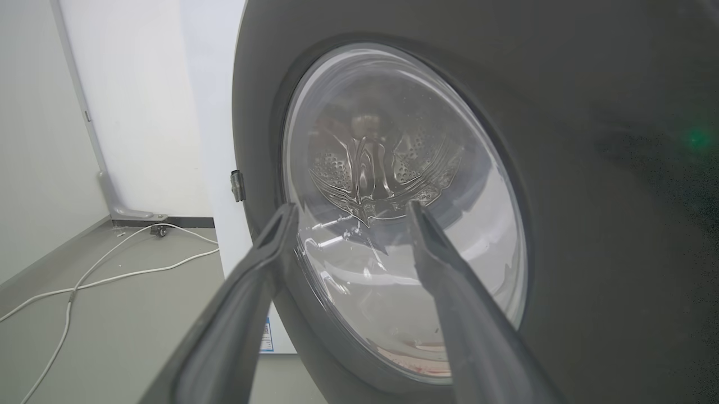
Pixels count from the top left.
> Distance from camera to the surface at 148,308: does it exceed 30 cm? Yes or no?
Yes
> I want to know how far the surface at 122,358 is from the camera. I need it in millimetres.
~618 mm
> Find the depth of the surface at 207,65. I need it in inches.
~14.7 in
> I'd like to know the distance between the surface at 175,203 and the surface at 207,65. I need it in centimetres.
~93.1 cm
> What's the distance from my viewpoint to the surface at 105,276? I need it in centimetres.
~86.3 cm
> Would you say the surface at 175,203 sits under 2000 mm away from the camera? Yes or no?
Yes
